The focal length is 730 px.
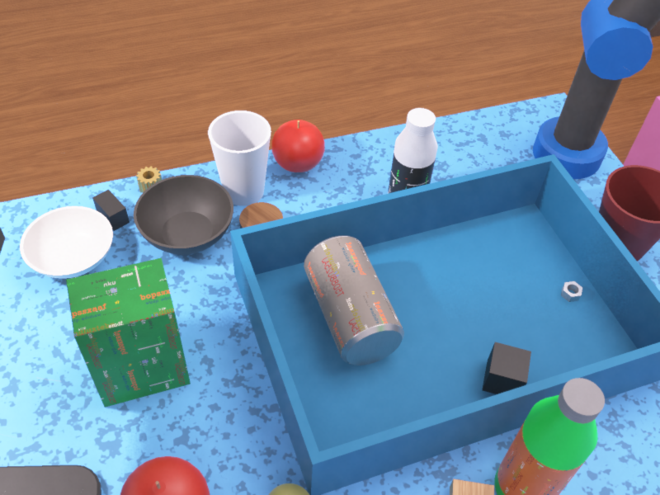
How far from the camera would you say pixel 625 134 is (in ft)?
7.104

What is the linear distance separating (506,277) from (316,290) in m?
0.221

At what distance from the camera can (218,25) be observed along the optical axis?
2.423 metres

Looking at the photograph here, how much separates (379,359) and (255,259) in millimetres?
170

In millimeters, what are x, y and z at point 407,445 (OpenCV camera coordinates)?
(68, 172, 633)

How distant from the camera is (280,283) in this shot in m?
0.792

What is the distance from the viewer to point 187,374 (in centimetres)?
69.9

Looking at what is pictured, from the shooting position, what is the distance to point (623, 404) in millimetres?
720

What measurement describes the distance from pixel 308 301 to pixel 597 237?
31.5cm

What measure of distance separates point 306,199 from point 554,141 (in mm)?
318

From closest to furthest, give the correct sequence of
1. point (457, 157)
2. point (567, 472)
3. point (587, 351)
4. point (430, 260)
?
1. point (567, 472)
2. point (587, 351)
3. point (430, 260)
4. point (457, 157)

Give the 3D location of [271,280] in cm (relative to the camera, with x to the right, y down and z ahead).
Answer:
(-6.3, 3.6, 79.3)

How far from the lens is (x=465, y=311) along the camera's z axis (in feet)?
2.555

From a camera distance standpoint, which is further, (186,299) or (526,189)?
(526,189)

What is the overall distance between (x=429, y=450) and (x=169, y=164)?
59.25 inches

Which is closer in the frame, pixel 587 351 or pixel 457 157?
pixel 587 351

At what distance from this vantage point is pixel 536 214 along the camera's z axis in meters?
0.872

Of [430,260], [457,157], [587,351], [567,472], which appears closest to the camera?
[567,472]

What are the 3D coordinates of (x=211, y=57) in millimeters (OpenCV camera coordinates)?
(-376, -604, 2315)

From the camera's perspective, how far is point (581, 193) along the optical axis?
2.612 feet

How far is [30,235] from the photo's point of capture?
0.792 meters

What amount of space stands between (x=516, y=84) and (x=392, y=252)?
5.384 ft

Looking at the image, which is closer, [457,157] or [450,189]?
[450,189]
